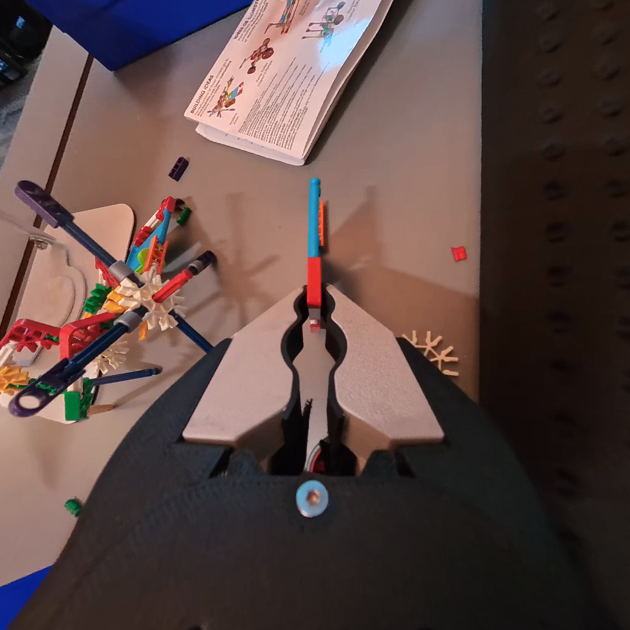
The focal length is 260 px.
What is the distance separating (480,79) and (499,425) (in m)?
0.217

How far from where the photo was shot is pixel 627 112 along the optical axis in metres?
0.126

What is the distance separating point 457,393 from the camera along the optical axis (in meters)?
0.074

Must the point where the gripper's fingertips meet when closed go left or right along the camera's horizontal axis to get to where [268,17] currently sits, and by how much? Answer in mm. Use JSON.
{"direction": "left", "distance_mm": 42}

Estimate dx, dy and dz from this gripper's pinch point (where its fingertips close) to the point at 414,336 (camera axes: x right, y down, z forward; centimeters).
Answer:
(5.8, 2.8, 0.4)

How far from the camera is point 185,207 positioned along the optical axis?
0.808ft

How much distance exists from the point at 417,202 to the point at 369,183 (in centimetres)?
3.9

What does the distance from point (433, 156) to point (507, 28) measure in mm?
74

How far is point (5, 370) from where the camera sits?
170mm

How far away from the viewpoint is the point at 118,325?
135 millimetres

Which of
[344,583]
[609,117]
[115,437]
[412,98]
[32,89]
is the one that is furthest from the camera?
[32,89]

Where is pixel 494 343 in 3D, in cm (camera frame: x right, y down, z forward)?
(8.9, 1.4, 13.2)

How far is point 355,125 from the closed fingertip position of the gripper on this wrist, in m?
0.146

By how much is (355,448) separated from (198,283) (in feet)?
0.670

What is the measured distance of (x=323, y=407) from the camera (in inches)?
6.67

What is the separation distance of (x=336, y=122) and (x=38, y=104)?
0.557m

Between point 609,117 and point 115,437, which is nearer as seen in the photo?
point 609,117

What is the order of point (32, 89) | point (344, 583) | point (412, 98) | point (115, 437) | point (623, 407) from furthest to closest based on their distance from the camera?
point (32, 89)
point (115, 437)
point (412, 98)
point (623, 407)
point (344, 583)

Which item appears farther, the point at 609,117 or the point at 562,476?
the point at 609,117

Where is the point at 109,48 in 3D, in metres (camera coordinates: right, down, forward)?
(-0.258, -0.335, 0.333)

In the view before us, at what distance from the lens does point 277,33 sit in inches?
9.05

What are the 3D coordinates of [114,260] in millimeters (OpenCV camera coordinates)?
(-113, -31, 149)

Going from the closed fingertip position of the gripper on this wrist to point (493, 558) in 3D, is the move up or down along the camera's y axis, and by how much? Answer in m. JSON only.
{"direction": "down", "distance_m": 0.054}

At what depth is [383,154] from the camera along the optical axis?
192mm

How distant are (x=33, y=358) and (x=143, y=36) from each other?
0.393 meters

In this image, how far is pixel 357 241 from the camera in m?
0.185
